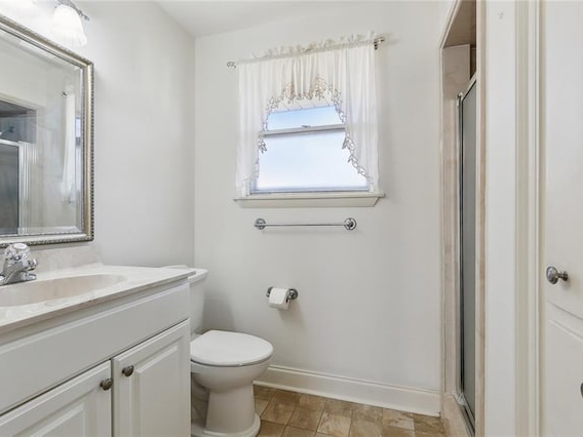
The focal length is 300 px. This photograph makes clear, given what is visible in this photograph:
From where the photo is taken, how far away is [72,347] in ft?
2.56

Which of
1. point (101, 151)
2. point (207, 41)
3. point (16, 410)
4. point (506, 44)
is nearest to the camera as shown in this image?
point (16, 410)

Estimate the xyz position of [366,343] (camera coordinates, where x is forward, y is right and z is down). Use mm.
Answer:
(1810, 460, 759)

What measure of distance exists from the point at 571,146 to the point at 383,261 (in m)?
1.26

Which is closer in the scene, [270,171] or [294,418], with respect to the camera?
[294,418]

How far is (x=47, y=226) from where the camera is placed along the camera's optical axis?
4.09 ft

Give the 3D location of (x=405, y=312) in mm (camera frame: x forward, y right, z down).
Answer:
(1745, 673, 551)

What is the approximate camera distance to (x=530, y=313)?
28.2 inches

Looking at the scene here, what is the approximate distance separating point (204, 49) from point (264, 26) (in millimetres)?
469

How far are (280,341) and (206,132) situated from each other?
1.53 metres

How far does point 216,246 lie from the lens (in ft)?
6.90

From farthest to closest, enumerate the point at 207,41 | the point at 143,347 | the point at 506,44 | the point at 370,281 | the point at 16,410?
the point at 207,41 → the point at 370,281 → the point at 143,347 → the point at 506,44 → the point at 16,410

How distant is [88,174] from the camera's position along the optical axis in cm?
140

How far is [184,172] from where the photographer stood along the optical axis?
2.05 meters

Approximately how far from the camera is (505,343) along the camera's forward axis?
791mm

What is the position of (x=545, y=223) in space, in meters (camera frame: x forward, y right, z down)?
(0.68, 0.58, 0.01)

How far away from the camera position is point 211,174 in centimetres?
212

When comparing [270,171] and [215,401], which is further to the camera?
[270,171]

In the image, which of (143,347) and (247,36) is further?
(247,36)

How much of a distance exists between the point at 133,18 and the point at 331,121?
4.11ft

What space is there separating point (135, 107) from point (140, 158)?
0.28 meters

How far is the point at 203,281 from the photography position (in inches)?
69.7

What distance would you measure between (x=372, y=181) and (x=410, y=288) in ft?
2.19
